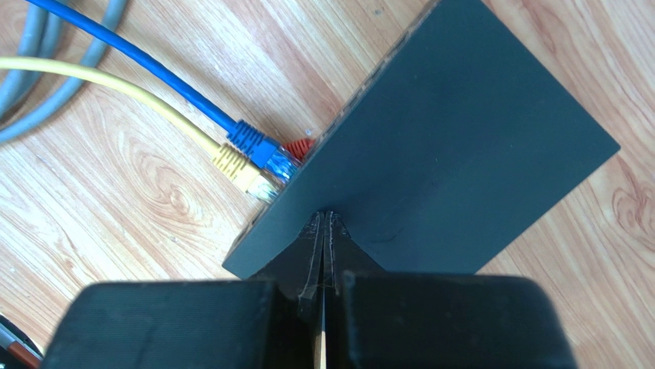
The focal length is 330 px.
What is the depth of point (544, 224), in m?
0.177
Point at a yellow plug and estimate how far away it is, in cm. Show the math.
Pixel: (253, 180)
Endpoints: (216, 154), (276, 196)
Size in the image = √((276 − 216)² + (196 − 154)²) = 73 px
Physical size ≈ 3.5 cm
Depth = focal length × physical size / size in the image = 330 × 3.5 / 73 = 15.8 cm
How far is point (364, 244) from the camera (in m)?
0.154
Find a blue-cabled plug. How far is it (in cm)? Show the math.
Pixel: (262, 149)
Endpoints: (254, 163), (272, 138)
Size in the image = √((272 − 254)² + (163 − 138)²) = 31 px
Physical size ≈ 1.4 cm
Depth = focal length × physical size / size in the image = 330 × 1.4 / 31 = 14.9 cm
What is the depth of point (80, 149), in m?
0.186
